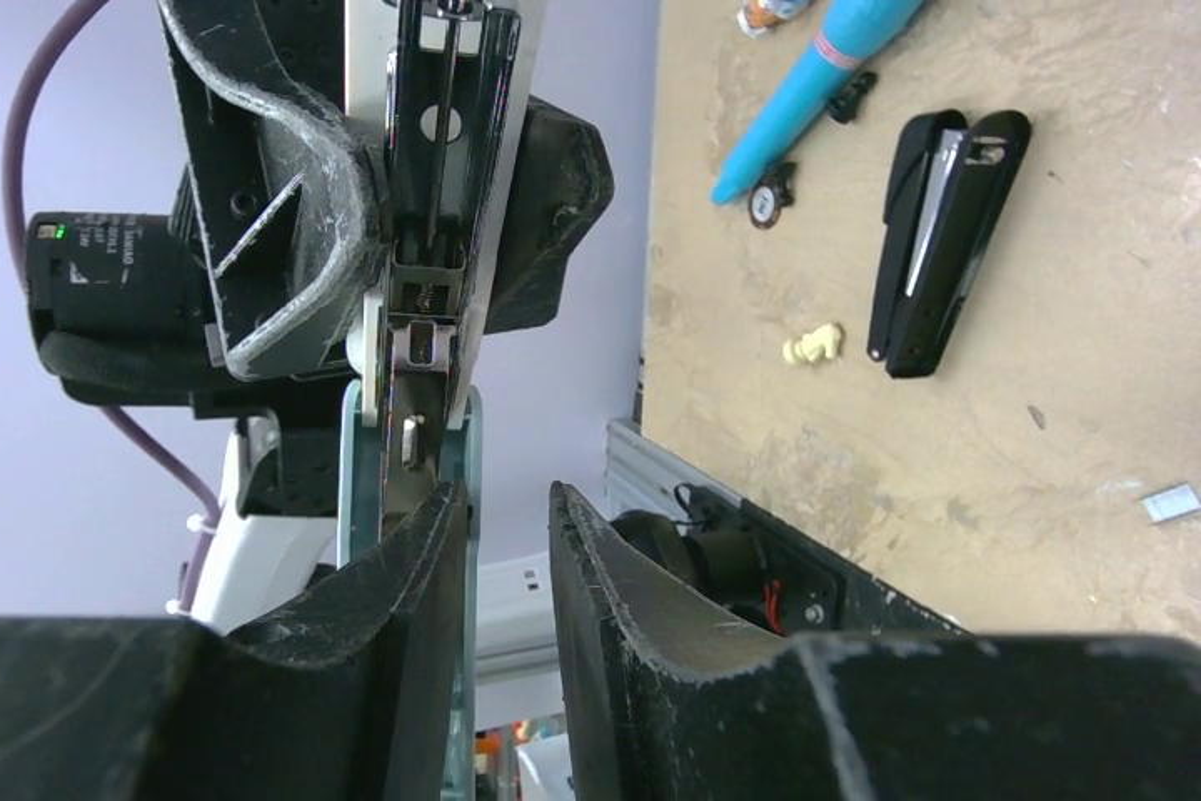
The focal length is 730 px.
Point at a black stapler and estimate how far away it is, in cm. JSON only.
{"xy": [958, 157], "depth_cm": 38.4}
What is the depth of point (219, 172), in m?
0.168
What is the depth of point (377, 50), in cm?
11.0
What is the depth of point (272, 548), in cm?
35.7
